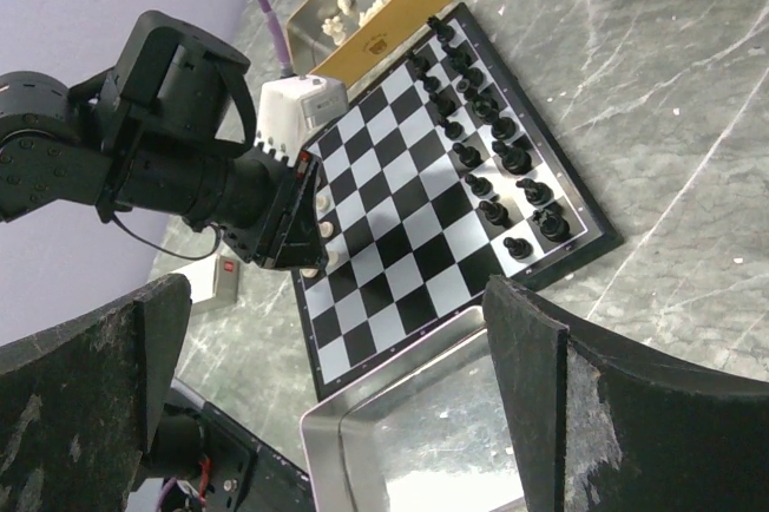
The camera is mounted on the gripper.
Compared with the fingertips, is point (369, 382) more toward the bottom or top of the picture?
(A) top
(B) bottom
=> (B) bottom
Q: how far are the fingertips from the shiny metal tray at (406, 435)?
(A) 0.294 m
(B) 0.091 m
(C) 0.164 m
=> (A) 0.294 m
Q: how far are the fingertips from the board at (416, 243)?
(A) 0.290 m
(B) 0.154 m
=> (A) 0.290 m
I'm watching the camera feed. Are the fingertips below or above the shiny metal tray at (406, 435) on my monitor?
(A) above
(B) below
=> (A) above
